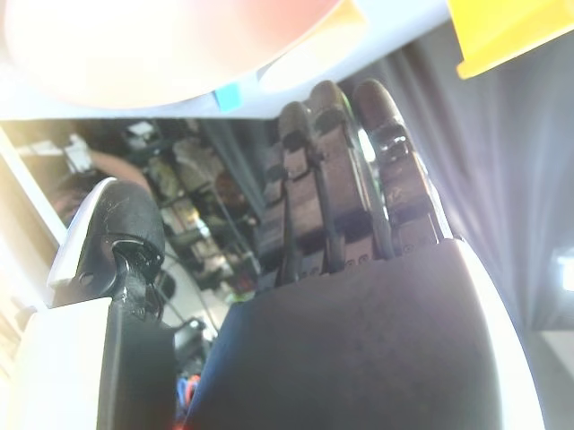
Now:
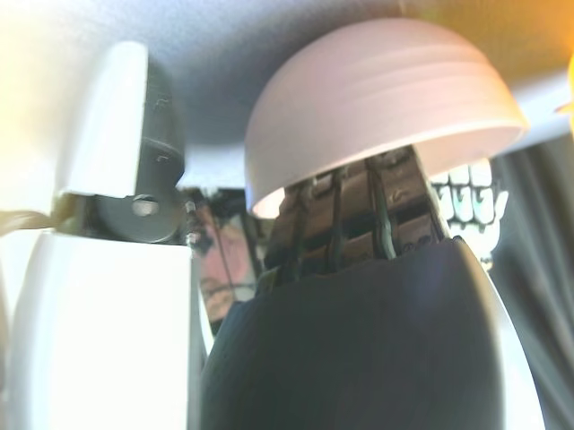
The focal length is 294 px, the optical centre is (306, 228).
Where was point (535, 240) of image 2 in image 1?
[421, 139]
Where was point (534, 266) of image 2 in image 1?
[423, 163]
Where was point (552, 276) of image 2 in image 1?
[437, 169]
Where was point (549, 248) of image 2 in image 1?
[433, 144]
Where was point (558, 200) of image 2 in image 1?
[435, 97]
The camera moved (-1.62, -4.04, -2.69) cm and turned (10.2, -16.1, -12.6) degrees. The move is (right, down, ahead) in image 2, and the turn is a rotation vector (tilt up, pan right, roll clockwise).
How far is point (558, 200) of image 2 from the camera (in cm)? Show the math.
In image 1: (435, 97)
Lens distortion: small
With the camera's turn undone = (435, 97) rotated by (-10.2, 16.1, 12.6) degrees = (564, 181)
Parallax in y = 181 - 200 = -19 px
Pixels from centre = 181 - 228 = -47 px
Depth = (focal length × move down - pixels from centre × move ahead) / parallax = (294 × (-4.04) - (-47) × (-2.69)) / (-19) = (-1187.76 - 126.43) / (-19) = -1314.19 / (-19) = 69.2 cm
